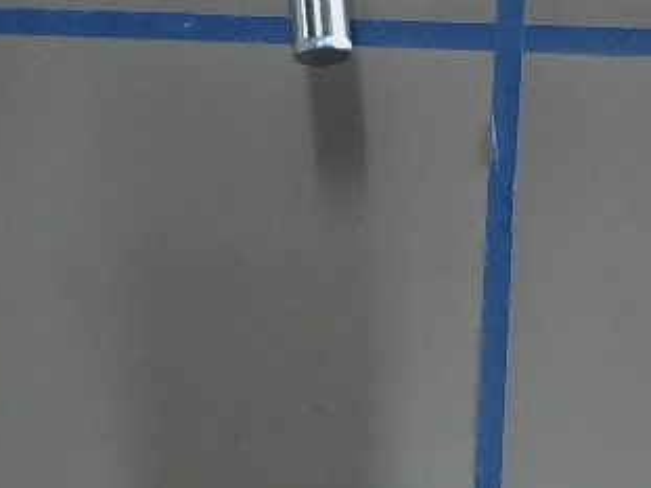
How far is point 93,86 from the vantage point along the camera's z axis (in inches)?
14.55

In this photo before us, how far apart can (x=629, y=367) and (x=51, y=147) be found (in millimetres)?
227

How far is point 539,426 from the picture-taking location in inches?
13.56

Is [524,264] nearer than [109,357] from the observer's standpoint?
Yes

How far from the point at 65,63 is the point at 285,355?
135mm

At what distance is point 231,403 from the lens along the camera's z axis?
36.3cm

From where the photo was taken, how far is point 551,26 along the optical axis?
1.118ft

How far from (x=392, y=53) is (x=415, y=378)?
0.12m

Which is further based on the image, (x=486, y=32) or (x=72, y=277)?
(x=72, y=277)

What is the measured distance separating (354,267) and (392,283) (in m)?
0.01

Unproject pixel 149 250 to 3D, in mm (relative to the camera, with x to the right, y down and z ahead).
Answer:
(-64, 2, 367)

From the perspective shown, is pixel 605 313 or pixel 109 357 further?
pixel 109 357

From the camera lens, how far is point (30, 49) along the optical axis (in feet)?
1.22

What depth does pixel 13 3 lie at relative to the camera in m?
0.37

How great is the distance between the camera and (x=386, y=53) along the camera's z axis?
351mm

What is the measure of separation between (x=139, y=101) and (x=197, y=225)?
5.1 centimetres

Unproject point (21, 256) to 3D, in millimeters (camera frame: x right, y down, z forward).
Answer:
(-112, 4, 375)

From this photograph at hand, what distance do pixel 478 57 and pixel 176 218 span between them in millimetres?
125

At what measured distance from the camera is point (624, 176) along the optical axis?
338mm

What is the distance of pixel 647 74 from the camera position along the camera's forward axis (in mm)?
336

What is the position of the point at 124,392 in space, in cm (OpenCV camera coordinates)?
(-7.3, 5.5, 37.0)
